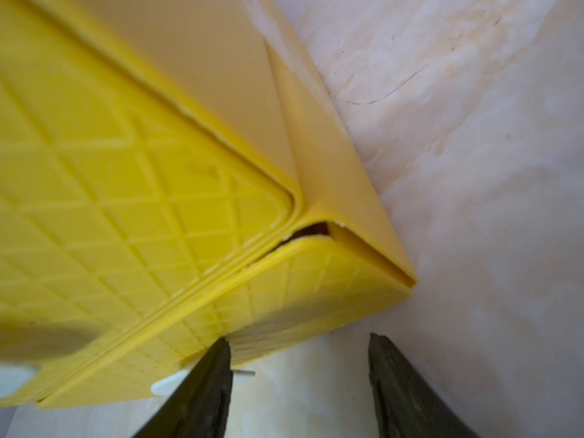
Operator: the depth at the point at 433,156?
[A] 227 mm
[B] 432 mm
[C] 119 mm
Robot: C
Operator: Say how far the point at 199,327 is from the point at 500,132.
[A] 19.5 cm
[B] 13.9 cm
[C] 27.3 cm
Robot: B
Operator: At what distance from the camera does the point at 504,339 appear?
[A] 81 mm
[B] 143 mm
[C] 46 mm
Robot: A
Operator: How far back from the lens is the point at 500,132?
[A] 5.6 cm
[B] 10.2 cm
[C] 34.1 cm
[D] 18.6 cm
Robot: B
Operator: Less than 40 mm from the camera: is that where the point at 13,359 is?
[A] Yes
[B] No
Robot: B
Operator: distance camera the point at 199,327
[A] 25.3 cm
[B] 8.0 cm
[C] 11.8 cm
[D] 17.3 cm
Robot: B
